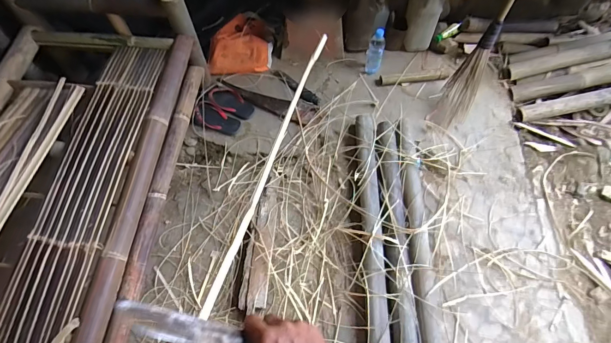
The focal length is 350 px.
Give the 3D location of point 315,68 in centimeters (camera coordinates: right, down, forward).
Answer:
(4.4, -45.1, 155.2)

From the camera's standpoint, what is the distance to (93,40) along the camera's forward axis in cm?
126.4

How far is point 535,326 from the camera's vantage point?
1157mm

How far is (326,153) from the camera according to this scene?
4.598 feet

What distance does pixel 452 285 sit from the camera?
1187mm

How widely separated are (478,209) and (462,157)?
0.21 m

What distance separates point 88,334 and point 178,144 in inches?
25.60

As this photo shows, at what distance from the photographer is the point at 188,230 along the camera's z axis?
133.4 centimetres

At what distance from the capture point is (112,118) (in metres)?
1.15

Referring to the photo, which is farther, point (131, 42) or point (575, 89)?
point (575, 89)

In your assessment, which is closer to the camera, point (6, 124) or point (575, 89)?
point (6, 124)

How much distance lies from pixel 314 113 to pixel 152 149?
0.65m

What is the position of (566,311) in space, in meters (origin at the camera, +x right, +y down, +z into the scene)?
(0.870, 0.467, 1.180)

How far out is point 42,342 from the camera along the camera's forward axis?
901mm

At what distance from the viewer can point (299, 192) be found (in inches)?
53.82

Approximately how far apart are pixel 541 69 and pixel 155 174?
5.216 ft

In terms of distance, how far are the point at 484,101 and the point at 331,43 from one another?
2.272ft

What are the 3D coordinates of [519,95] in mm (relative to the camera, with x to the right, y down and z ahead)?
(905, -323, 1496)

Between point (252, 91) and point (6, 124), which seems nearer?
point (6, 124)

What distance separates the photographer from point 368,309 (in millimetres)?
1141

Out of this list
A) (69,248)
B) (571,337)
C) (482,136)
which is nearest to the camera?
(69,248)

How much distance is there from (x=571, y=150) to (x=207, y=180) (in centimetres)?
149.3

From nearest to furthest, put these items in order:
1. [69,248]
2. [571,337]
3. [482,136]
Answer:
1. [69,248]
2. [571,337]
3. [482,136]
